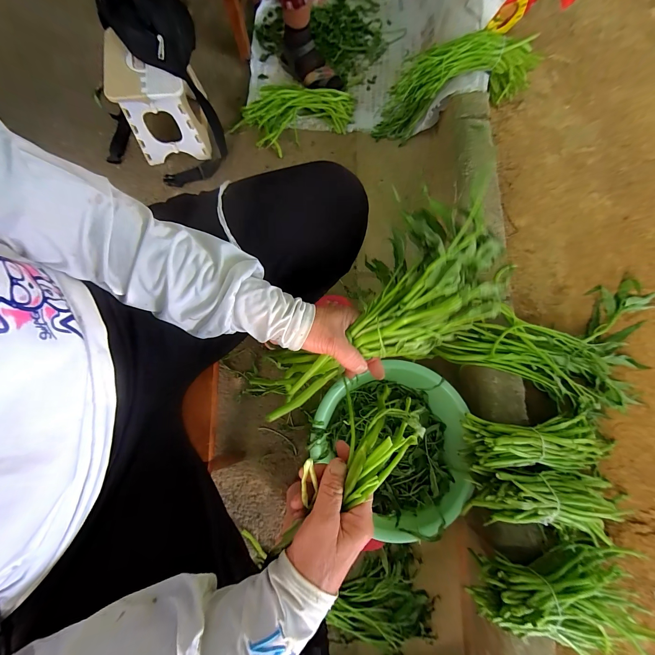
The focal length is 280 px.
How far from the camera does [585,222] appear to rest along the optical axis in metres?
0.762

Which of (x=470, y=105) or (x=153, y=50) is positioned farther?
(x=470, y=105)

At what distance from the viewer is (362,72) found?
0.918 meters

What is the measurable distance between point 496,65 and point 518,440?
93.1cm

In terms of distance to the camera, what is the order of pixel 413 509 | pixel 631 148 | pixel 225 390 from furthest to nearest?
pixel 631 148 → pixel 225 390 → pixel 413 509

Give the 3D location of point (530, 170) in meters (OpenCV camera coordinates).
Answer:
(0.568, -0.438, 0.790)

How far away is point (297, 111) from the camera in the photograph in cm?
87.0

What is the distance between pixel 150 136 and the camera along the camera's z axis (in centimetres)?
76.7

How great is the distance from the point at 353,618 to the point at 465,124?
3.967ft

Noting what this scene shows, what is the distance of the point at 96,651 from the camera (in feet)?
0.694

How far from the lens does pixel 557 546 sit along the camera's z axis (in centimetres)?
54.1

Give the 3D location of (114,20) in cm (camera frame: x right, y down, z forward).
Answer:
(-49.5, -71.2, 65.6)

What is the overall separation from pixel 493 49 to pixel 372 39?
0.445 metres

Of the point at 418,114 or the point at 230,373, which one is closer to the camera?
the point at 230,373

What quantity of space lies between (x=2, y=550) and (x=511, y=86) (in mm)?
1211

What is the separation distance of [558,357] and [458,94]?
71.6cm

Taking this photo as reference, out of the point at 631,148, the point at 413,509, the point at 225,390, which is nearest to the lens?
the point at 413,509

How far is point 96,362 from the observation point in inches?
9.48

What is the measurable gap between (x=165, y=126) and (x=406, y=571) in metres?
1.246

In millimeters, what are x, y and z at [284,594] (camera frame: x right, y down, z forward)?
(-34, 207, 219)

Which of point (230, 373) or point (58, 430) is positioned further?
point (230, 373)

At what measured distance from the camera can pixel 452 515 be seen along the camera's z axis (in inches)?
22.09

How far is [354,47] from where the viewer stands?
3.106 feet
